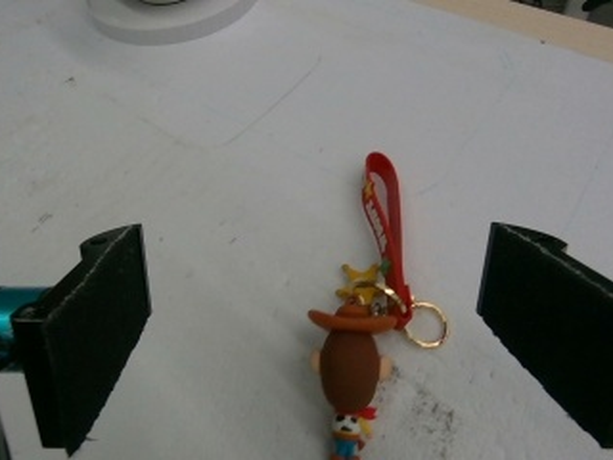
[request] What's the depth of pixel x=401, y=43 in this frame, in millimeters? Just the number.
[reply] 345
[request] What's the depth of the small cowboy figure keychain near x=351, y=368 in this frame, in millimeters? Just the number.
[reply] 182
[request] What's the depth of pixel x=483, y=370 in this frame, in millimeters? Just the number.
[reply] 206
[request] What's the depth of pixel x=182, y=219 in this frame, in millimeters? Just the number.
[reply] 254
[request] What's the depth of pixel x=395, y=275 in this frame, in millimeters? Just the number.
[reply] 209
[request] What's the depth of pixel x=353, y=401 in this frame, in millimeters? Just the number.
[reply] 181
